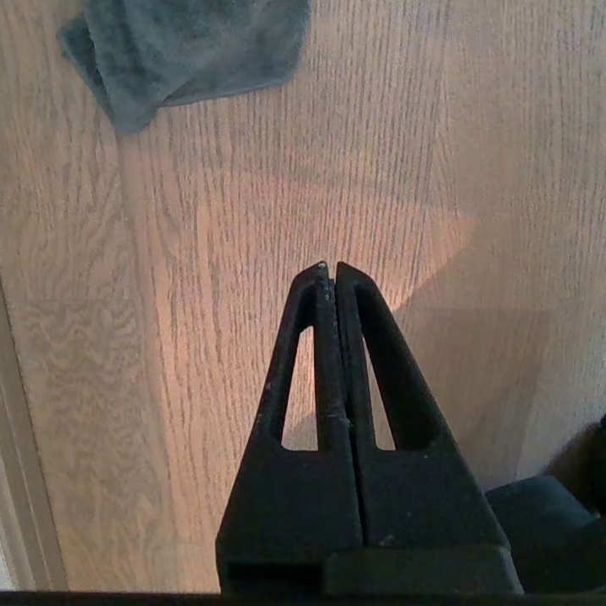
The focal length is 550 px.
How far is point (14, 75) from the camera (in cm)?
41.7
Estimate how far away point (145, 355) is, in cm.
52.0
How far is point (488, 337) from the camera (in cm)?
51.4
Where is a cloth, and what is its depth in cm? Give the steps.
Position in the image: (184, 50)
Edge pixels: (76, 66), (297, 66)
Apparent span = 297 - 76 = 221 px
Real span: about 16.7 cm
Depth = focal length * real span / apparent span = 550 * 16.7 / 221 = 41.6 cm
